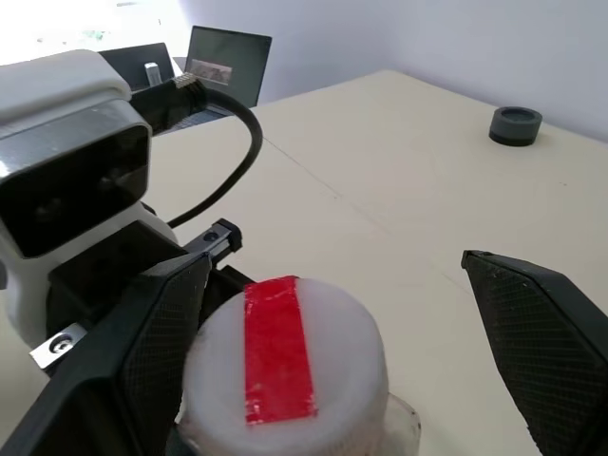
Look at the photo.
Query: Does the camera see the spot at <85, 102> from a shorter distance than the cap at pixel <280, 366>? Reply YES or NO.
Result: NO.
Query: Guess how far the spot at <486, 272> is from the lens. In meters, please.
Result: Roughly 0.090 m.
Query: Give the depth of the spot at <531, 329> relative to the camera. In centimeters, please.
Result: Looks like 7.3 cm.
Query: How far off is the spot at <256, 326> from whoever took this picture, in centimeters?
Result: Its depth is about 8.1 cm.
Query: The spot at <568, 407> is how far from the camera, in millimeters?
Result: The camera is 62 mm from the spot at <568, 407>.
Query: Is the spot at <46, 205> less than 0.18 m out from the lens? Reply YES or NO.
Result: YES.
